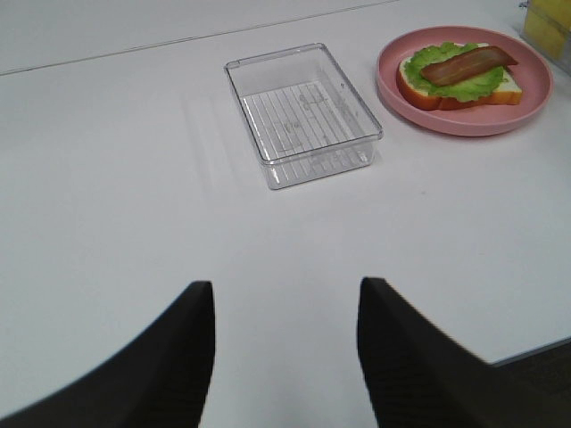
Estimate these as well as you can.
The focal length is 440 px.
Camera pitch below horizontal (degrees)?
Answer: 52
